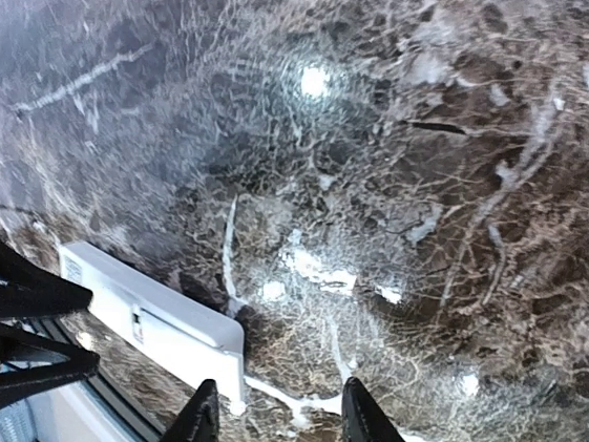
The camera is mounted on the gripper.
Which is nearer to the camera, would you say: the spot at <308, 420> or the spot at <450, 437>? The spot at <450, 437>
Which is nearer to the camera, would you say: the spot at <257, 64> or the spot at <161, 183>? The spot at <257, 64>
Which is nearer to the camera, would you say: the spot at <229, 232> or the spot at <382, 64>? The spot at <382, 64>
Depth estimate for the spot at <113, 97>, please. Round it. Around 18 cm
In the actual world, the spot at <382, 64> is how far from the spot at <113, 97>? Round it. Around 16 cm
